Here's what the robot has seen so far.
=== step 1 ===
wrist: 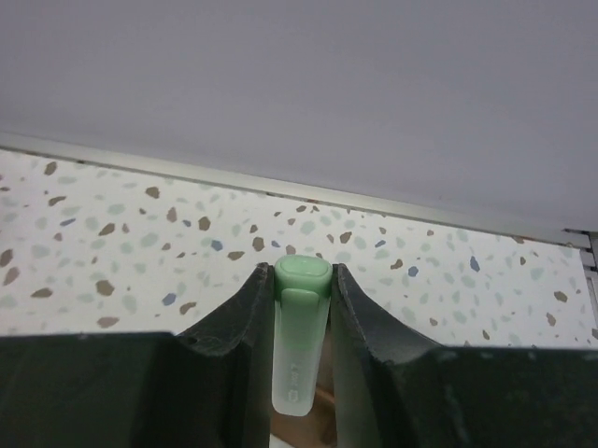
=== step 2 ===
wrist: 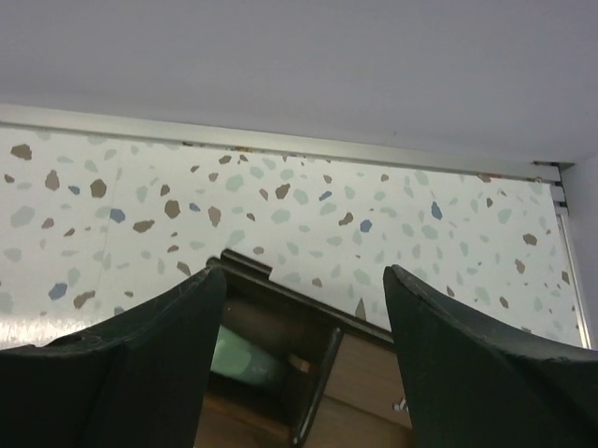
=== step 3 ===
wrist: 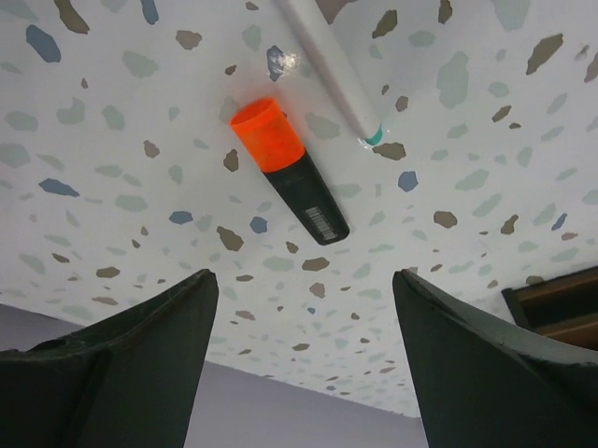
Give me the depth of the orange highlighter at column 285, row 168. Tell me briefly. Depth: 195 mm.
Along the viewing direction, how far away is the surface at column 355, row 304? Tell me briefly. About 323 mm from the camera.
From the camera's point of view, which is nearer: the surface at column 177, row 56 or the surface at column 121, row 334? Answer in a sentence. That would be the surface at column 121, row 334.
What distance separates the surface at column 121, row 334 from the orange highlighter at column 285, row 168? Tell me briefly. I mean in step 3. roughly 131 mm
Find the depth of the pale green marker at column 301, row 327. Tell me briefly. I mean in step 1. Looks like 145 mm.
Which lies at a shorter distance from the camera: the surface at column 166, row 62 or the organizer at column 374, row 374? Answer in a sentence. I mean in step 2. The closer one is the organizer at column 374, row 374.
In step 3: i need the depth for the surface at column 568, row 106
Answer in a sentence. It's 189 mm away.
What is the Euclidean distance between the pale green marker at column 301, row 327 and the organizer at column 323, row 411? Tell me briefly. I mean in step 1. Approximately 234 mm.
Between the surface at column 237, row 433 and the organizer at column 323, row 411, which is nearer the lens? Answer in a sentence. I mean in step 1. The surface at column 237, row 433 is closest.
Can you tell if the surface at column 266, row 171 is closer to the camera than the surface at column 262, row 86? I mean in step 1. No
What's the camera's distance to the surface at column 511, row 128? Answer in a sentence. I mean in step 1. It's about 378 mm away.
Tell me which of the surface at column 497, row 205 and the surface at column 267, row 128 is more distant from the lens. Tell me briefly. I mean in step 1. The surface at column 497, row 205, by depth.
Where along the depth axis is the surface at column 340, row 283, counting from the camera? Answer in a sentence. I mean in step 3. That's 300 mm.
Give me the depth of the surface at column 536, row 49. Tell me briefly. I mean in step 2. Roughly 301 mm.
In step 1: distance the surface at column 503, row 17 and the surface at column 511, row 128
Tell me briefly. Roughly 135 mm in a straight line.
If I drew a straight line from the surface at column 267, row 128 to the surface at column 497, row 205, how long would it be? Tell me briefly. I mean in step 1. About 342 mm apart.
